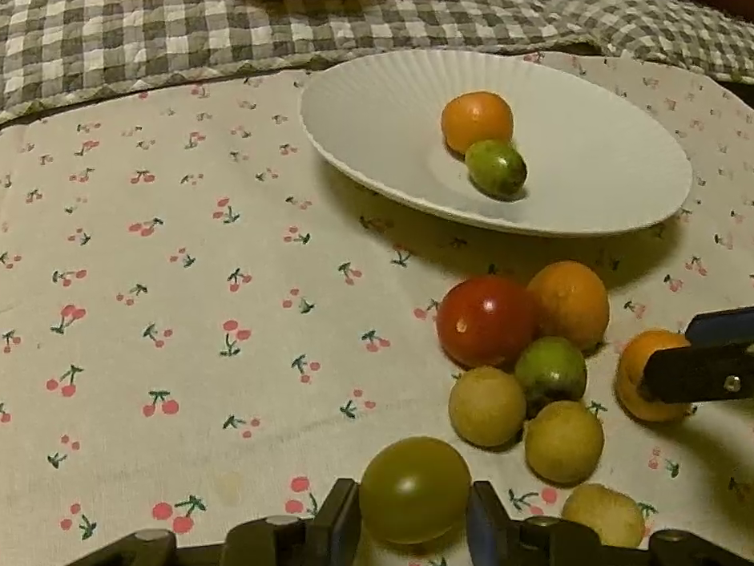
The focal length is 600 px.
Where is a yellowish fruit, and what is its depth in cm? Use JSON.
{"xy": [566, 438], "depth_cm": 18.7}
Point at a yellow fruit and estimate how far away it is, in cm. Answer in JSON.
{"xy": [571, 297], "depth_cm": 22.2}
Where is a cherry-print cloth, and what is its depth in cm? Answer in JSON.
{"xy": [63, 333], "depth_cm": 21.7}
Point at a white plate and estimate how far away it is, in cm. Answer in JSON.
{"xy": [606, 171], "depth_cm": 31.5}
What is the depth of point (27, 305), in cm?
22.4
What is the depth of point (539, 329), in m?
0.223
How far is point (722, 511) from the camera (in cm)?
19.3
